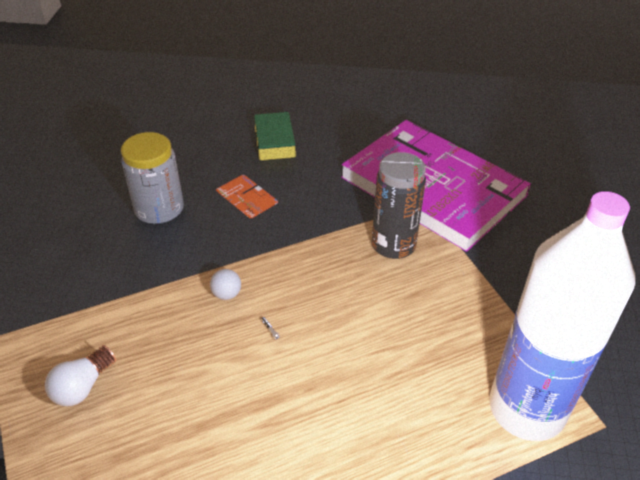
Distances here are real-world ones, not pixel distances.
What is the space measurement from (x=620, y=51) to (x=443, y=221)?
207.1cm

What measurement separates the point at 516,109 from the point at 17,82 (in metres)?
0.90

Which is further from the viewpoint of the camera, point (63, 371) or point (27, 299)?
point (27, 299)

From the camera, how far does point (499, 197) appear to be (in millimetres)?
1003

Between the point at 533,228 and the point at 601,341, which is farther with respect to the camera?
the point at 533,228

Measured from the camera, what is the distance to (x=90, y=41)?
2.69 m

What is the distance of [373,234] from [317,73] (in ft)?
1.52

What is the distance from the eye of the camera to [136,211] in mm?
990

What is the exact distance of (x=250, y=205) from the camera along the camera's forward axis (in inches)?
40.40

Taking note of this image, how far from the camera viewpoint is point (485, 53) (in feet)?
8.66

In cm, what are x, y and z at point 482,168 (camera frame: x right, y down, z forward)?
(24.7, -10.9, 104.9)

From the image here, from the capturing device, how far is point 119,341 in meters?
0.85

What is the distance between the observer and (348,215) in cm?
101.3

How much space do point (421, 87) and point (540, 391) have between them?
0.70 m

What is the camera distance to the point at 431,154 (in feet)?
3.52

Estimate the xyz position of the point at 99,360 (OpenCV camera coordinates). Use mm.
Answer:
(-253, 138, 791)

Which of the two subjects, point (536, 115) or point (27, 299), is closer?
point (27, 299)
